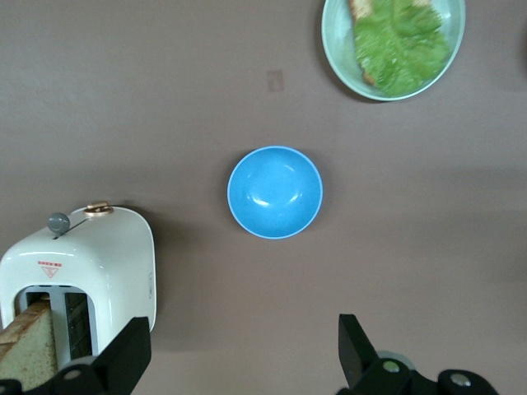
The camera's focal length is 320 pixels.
[request] From which side should air be blown at the toaster to move it away from the photo's middle, left or right?
[reply] Right.
[request] Measured horizontally, which side edge of the photo is a longer distance from the toaster: left or right?
[reply] Right.
